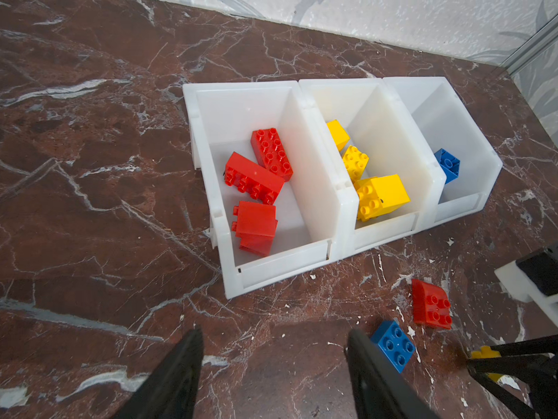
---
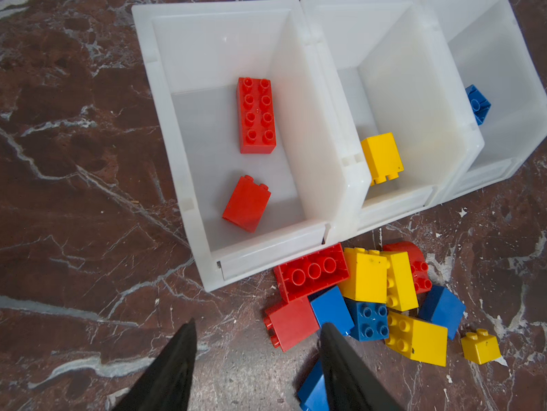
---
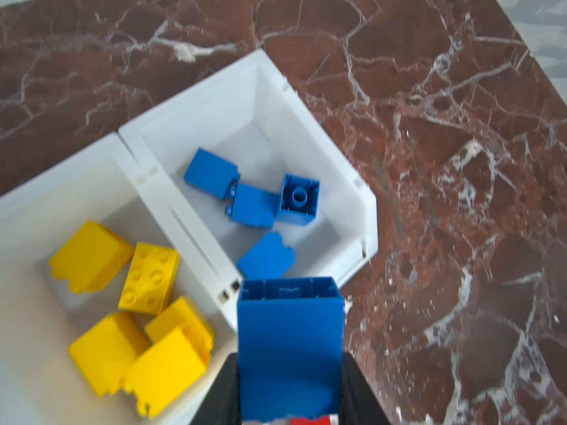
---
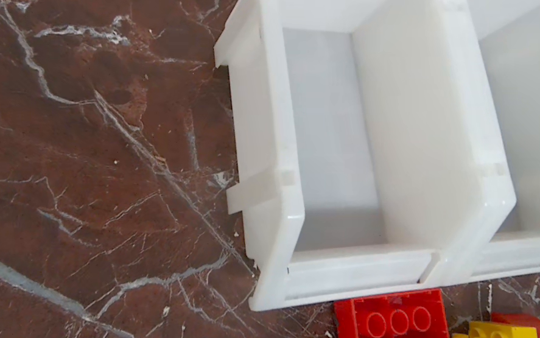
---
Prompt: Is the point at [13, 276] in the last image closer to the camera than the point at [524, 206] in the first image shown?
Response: Yes

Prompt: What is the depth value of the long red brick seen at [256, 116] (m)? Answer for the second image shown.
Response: 0.217 metres

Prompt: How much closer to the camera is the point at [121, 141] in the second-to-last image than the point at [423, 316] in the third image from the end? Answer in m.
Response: 0.069 metres

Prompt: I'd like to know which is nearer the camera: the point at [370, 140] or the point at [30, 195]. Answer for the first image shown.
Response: The point at [30, 195]

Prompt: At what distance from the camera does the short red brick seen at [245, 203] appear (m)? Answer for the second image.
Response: 0.205 metres

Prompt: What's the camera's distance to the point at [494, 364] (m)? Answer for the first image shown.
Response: 0.230 metres

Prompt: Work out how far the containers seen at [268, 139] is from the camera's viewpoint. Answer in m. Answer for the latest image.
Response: 0.200 metres

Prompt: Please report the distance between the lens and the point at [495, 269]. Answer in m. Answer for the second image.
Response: 0.304 metres

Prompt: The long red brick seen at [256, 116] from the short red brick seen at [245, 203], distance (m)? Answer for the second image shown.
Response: 0.078 metres

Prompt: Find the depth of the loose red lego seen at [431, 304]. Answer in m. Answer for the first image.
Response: 0.269 metres

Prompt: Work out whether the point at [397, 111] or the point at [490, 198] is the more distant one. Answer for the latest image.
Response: The point at [397, 111]

